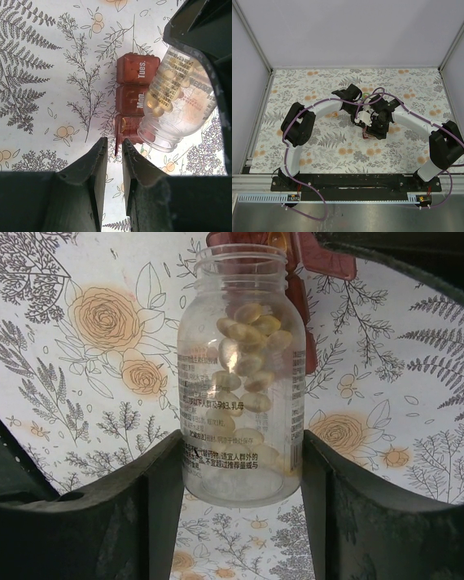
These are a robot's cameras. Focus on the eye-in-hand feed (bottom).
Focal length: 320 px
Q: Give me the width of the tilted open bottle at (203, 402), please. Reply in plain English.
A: I'd estimate 0.05 metres.
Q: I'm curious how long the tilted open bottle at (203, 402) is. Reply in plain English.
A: It comes to about 0.09 metres.
